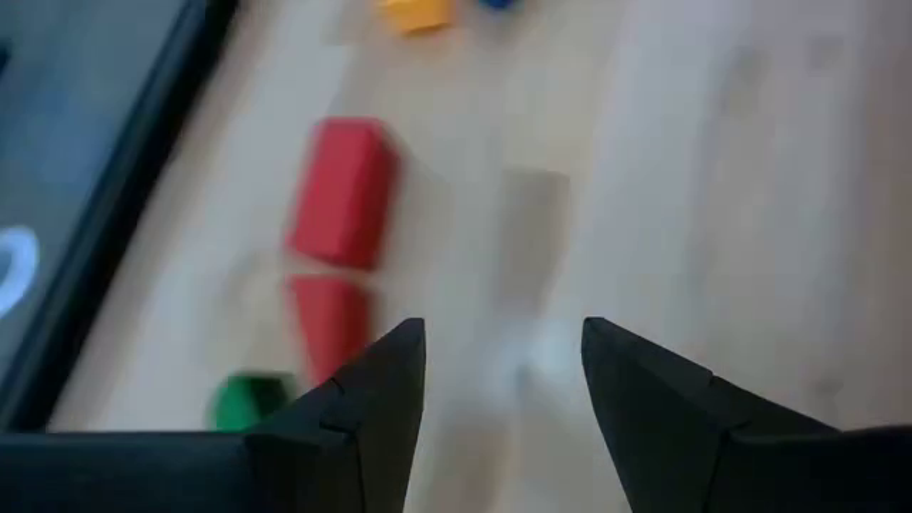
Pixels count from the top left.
- If you swept your eyes down from the top edge of the picture, which of the green block at x=251, y=396 or the red block at x=352, y=166 would you come to first? Answer in JSON.
- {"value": "the red block"}
- After a left-right mirror of this image, would the green block at x=251, y=396 sit in the right or left half? Answer in JSON.
- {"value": "right"}
